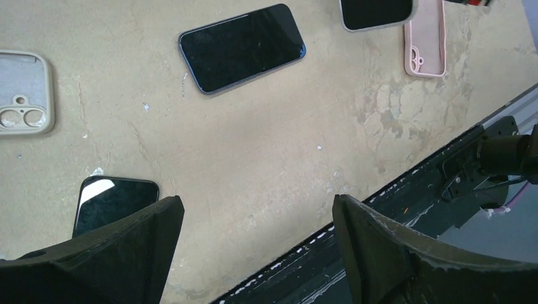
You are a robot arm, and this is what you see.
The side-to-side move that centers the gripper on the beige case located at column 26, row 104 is 219 millimeters left.
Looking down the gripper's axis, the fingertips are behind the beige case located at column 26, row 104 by 121 millimeters.
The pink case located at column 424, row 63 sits 402 millimeters from the gripper's fingertips.
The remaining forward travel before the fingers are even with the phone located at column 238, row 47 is 222 millimeters.
